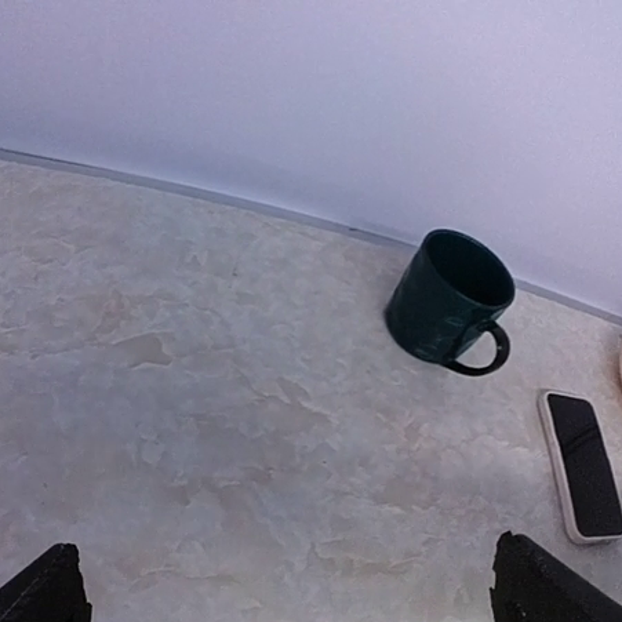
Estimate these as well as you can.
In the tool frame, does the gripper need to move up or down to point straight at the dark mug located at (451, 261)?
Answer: Down
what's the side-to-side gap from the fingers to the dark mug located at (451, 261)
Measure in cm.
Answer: Right 14.9 cm
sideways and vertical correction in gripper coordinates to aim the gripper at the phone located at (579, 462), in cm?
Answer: Right 26.7 cm / down 18.3 cm
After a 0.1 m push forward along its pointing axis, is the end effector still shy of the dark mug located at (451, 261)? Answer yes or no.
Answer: Yes
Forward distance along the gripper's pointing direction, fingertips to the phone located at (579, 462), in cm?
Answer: About 21.9 cm
